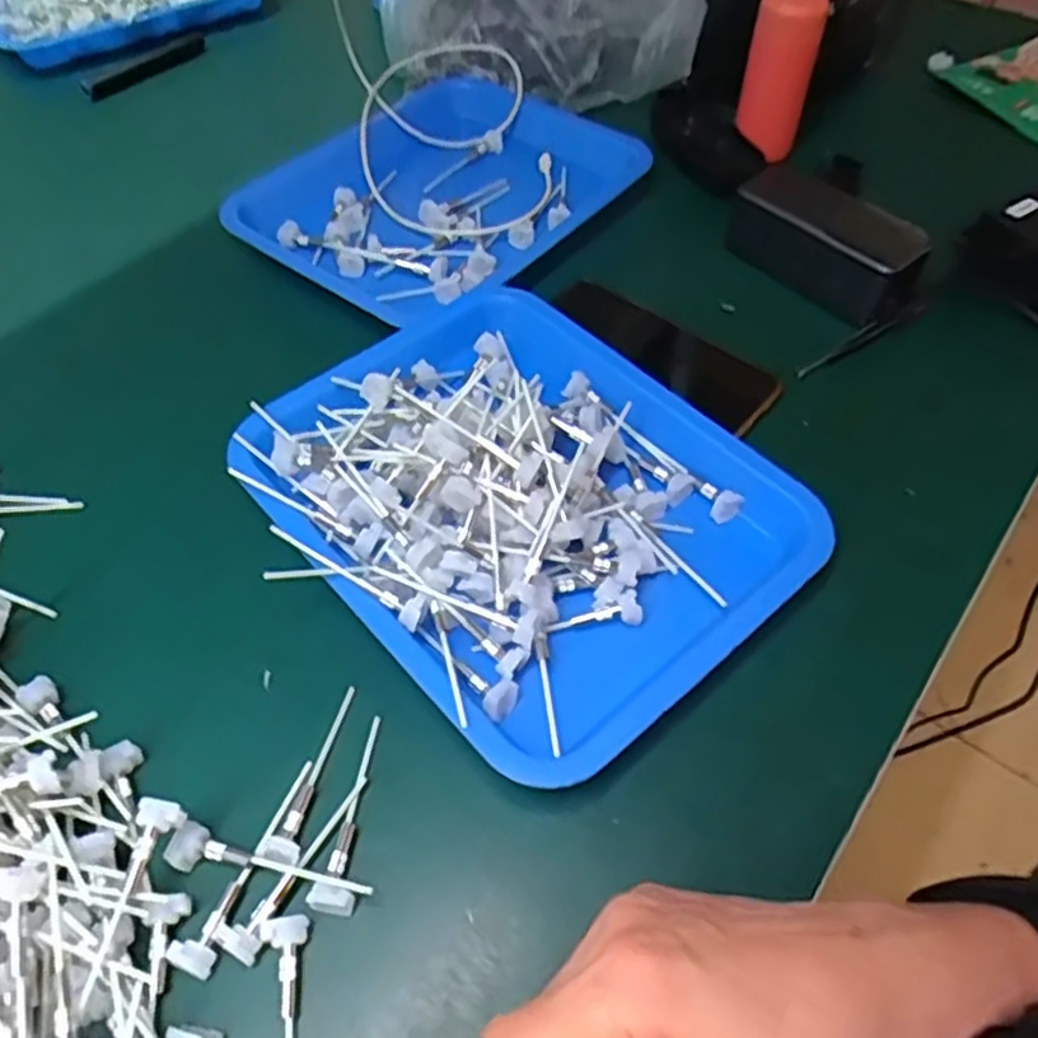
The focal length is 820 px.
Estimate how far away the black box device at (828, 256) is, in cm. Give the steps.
Opposite edges: (734, 202), (912, 291)
Real size ≈ 13.7 cm
Size in the image = √((912 − 734)² + (291 − 202)²) = 199 px
Depth = focal length × real size / size in the image = 820 × 13.7 / 199 = 56.5 cm
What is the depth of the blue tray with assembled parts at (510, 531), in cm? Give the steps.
Opposite edges: (343, 361), (666, 713)
Real size ≈ 25.7 cm
Size in the image = √((666 − 343)² + (713 − 361)²) = 478 px
Depth = focal length × real size / size in the image = 820 × 25.7 / 478 = 44.1 cm
